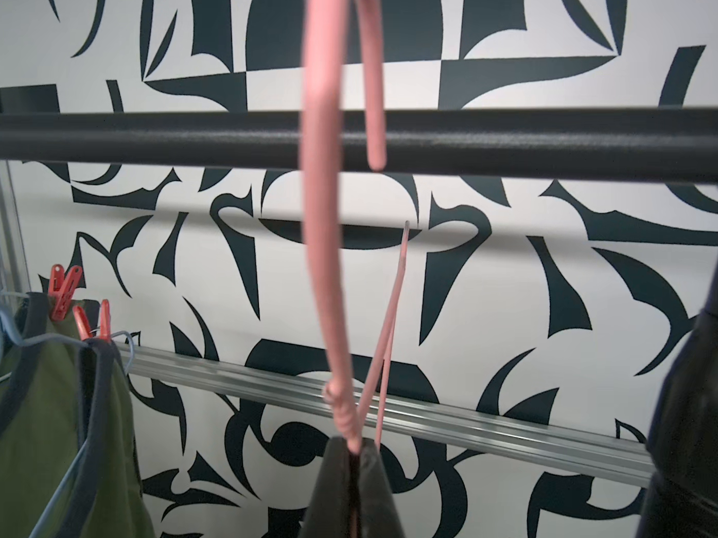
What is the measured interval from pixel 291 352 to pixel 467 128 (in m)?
0.445

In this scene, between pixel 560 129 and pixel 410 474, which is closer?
pixel 560 129

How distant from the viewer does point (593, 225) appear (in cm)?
34.9

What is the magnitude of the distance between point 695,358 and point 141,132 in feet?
0.659

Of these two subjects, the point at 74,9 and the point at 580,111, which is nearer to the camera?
the point at 580,111

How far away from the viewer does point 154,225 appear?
1.677 ft

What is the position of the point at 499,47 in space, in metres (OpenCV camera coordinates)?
(0.140, -0.206, 0.335)

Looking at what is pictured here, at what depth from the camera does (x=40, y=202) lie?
0.568 meters

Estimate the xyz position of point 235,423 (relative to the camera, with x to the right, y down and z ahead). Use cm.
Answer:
(-19.7, 22.9, 56.4)

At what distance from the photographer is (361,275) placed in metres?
0.438

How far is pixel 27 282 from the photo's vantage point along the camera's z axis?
614mm

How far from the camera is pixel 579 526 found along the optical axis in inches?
17.17

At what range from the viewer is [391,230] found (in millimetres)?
410

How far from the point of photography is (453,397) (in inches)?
17.54

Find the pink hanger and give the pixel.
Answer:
[319,214]

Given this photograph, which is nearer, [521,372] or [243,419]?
[521,372]

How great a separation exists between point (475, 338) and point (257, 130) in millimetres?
365

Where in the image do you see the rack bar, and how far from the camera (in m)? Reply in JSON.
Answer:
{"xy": [530, 138], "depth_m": 0.097}

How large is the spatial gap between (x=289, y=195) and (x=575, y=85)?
0.327 meters
